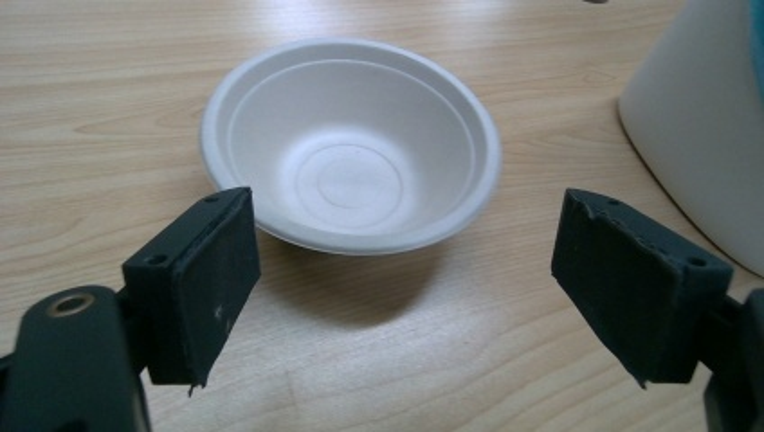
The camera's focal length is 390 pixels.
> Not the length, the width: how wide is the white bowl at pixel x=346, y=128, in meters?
0.130 m
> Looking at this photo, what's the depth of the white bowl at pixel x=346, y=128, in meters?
0.229 m
